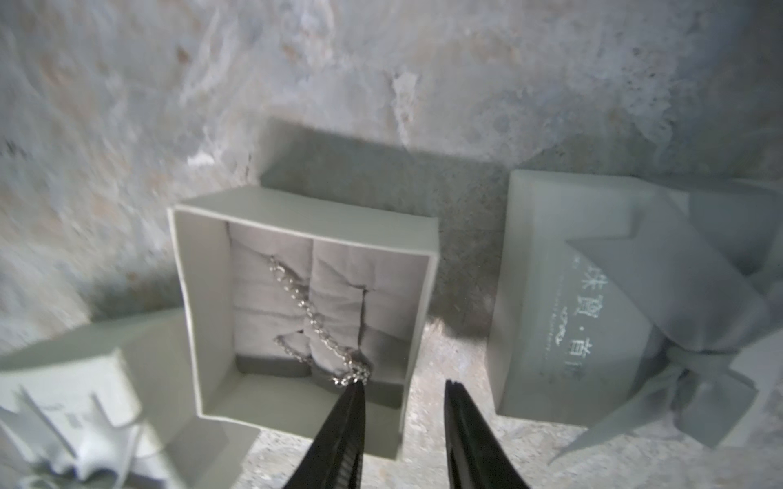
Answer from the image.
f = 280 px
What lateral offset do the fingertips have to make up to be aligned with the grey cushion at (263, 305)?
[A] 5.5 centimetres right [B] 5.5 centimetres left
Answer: B
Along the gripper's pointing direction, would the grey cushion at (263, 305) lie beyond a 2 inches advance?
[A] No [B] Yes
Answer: A
